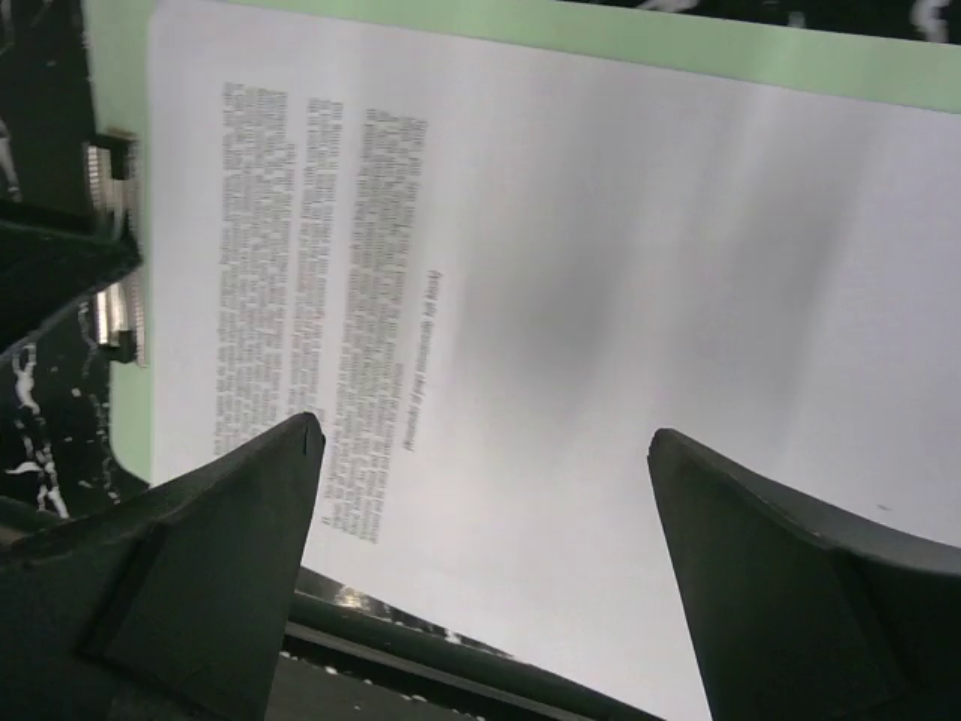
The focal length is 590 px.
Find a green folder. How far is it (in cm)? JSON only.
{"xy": [868, 68], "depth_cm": 18.3}
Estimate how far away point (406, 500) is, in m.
0.27
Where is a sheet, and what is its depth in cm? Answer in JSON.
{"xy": [505, 259], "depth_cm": 22.5}
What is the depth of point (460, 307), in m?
0.23
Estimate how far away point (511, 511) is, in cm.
26.1
